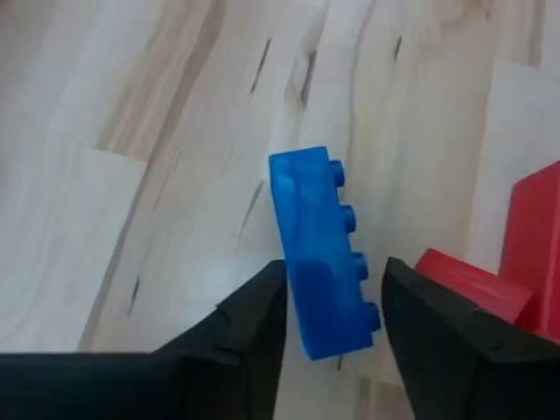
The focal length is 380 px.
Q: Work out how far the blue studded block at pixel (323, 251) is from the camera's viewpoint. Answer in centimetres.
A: ~11.2 centimetres
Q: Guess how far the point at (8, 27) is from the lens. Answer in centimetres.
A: ~16.8 centimetres
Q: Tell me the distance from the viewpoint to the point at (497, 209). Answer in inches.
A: ~6.0 inches
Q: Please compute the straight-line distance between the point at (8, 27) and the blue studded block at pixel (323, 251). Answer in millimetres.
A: ~169 millimetres
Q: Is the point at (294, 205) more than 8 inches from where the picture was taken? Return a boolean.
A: False
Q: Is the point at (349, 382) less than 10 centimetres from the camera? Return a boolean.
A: False
